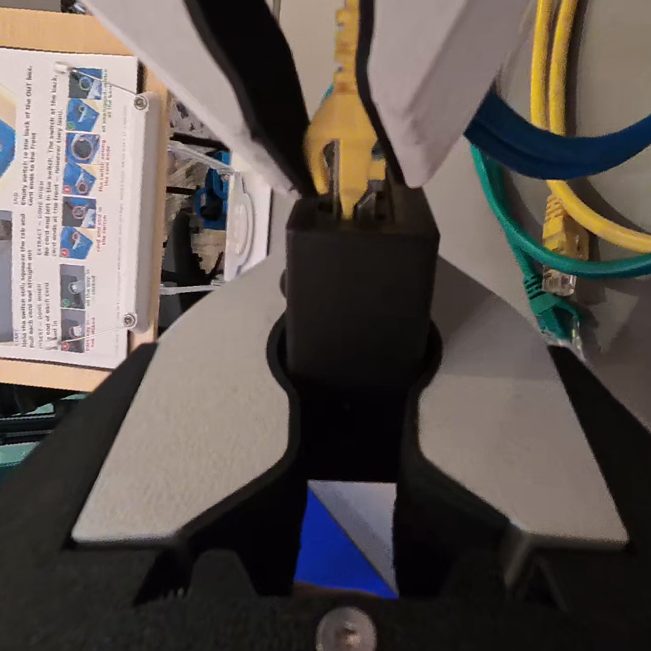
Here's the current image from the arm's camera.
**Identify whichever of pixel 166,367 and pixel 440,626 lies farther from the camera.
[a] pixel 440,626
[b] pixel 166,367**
[b]

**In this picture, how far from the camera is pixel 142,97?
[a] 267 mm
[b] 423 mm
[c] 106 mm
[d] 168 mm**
[b]

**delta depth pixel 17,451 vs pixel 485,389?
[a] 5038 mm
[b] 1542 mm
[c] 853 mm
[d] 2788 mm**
[a]

